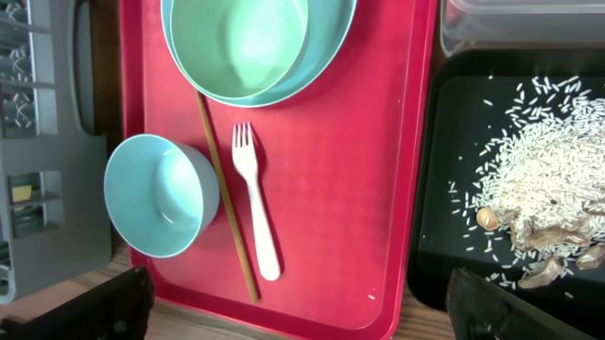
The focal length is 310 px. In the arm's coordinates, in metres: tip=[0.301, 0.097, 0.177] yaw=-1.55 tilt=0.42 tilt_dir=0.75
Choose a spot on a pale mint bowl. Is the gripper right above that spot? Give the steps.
Pale mint bowl: at (161, 189)
Going straight down, the gripper lands at: (361, 185)
Offset right in the picture ≈ -0.218 m
Offset up in the picture ≈ -0.016 m
Picture right, in the arm's axes = (cos(yaw), sin(yaw)) = (cos(-1.55), sin(-1.55)) = (0.021, -1.000)
Picture up, in the arm's axes = (-sin(yaw), cos(yaw)) = (1.000, 0.021)
Move = offset right × picture right + offset up × picture up = -0.218 × (0.021, -1.000) + (-0.016) × (1.000, 0.021) = (-0.021, 0.218) m
New position = tip + move = (0.301, 0.097) + (-0.021, 0.218) = (0.280, 0.315) m
Distance to move = √((-0.021)² + 0.218²) = 0.219 m
Lined up (within 0.02 m)? 0.219 ≥ 0.02, so no
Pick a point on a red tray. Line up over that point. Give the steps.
Red tray: at (338, 135)
Going straight down, the gripper lands at: (361, 185)
Offset right in the picture ≈ -0.021 m
Offset up in the picture ≈ 0.043 m
Picture right, in the arm's axes = (cos(yaw), sin(yaw)) = (cos(-1.55), sin(-1.55)) = (0.021, -1.000)
Picture up, in the arm's axes = (-sin(yaw), cos(yaw)) = (1.000, 0.021)
Move = offset right × picture right + offset up × picture up = -0.021 × (0.021, -1.000) + 0.043 × (1.000, 0.021) = (0.043, 0.022) m
New position = tip + move = (0.301, 0.097) + (0.043, 0.022) = (0.344, 0.119) m
Distance to move = √(0.043² + 0.022²) = 0.048 m
Lined up before the move (within 0.02 m)? 0.048 ≥ 0.02, so no
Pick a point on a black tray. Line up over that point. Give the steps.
Black tray: at (458, 114)
Going straight down, the gripper lands at: (361, 185)
Offset right in the picture ≈ 0.074 m
Offset up in the picture ≈ 0.060 m
Picture right, in the arm's axes = (cos(yaw), sin(yaw)) = (cos(-1.55), sin(-1.55)) = (0.021, -1.000)
Picture up, in the arm's axes = (-sin(yaw), cos(yaw)) = (1.000, 0.021)
Move = offset right × picture right + offset up × picture up = 0.074 × (0.021, -1.000) + 0.060 × (1.000, 0.021) = (0.062, -0.073) m
New position = tip + move = (0.301, 0.097) + (0.062, -0.073) = (0.363, 0.024) m
Distance to move = √(0.062² + (-0.073)²) = 0.096 m
Lined up before the move (within 0.02 m)? 0.096 ≥ 0.02, so no
